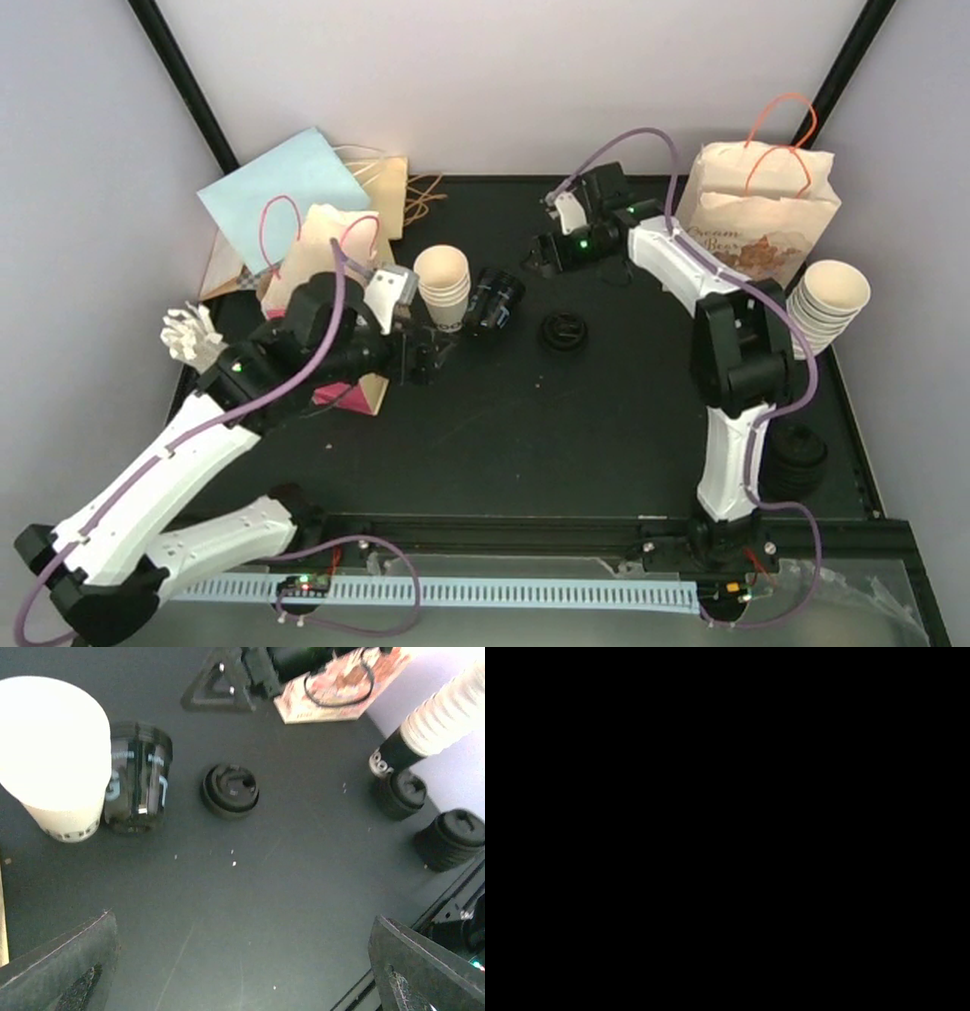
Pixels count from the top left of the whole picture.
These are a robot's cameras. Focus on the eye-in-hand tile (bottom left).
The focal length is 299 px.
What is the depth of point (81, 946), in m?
0.074
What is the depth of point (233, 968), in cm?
35.2
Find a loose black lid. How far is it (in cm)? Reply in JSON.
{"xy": [231, 790], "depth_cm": 41.9}
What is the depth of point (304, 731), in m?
0.578
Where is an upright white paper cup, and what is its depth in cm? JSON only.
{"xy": [53, 753], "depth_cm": 21.0}
